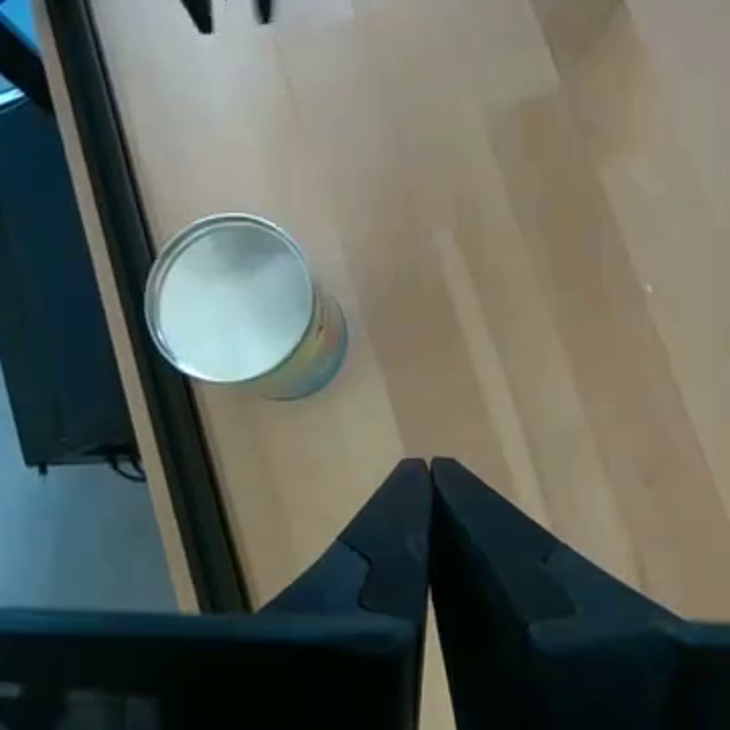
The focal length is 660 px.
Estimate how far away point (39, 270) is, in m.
0.760
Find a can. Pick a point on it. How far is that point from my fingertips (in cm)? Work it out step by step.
Where the fingertips would meet: pixel (423, 486), depth ≈ 11.0 cm
Can: pixel (246, 325), depth ≈ 26.1 cm
Forward = object depth − fingertip depth = 26.1 − 11.0 = 15.1 cm
Right of the fingertips ≈ -5.6 cm
Down from the fingertips ≈ -3.7 cm
Straight-line distance = √(forward² + right² + down²) = √(15.1² + (-5.6)² + (-3.7)²) = 16.5 cm
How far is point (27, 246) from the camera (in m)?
0.766
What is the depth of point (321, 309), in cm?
27.9
